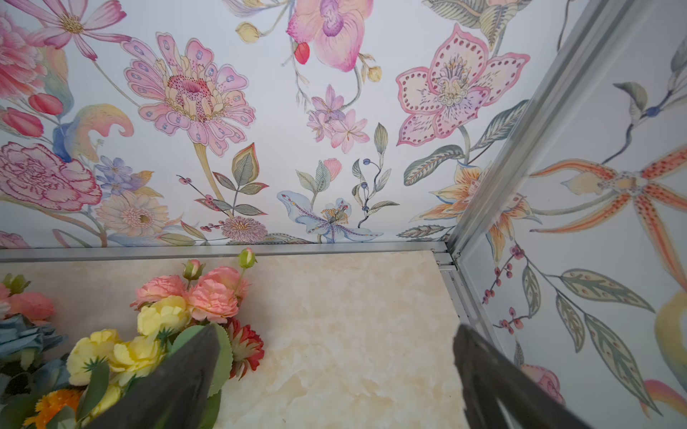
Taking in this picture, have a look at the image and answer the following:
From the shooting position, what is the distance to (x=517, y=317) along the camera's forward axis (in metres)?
0.418

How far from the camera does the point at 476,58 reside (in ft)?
1.012

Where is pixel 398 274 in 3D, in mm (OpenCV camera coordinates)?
(127, 128, 481)

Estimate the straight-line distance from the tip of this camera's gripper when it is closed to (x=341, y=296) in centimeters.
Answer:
36.4

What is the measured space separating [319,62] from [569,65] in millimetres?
321

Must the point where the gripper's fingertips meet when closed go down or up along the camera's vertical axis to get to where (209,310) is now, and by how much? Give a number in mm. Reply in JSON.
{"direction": "down", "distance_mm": 75}

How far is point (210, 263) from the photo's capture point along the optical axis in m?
0.467

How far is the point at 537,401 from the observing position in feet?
0.203

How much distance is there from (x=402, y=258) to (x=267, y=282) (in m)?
0.278

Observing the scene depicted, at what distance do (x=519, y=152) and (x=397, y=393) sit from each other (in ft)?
1.299

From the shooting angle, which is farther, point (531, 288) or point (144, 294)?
point (531, 288)

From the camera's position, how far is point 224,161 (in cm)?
37.9

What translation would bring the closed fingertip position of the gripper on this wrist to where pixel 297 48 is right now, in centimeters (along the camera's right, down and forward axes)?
(-4.5, -22.5, 19.0)

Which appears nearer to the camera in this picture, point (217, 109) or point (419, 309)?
point (217, 109)

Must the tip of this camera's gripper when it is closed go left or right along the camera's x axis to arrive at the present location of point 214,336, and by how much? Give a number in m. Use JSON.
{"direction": "left", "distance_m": 0.049}

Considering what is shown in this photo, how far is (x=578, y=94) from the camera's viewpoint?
315 mm

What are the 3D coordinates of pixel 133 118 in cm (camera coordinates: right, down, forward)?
(-27.4, -11.0, 32.5)

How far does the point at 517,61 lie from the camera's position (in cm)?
31.7

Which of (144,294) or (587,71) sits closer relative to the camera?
(587,71)

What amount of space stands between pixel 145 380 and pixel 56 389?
38.5cm

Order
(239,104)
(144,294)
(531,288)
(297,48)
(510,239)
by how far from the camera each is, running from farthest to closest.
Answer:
1. (510,239)
2. (531,288)
3. (144,294)
4. (239,104)
5. (297,48)

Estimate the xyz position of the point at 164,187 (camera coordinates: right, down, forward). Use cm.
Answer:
(-28.6, -2.9, 40.2)

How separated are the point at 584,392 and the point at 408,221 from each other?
0.327m

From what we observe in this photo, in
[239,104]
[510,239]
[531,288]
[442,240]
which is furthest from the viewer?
[442,240]

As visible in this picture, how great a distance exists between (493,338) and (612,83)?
41.5 centimetres

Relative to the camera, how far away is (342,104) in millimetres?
334

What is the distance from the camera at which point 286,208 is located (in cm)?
45.7
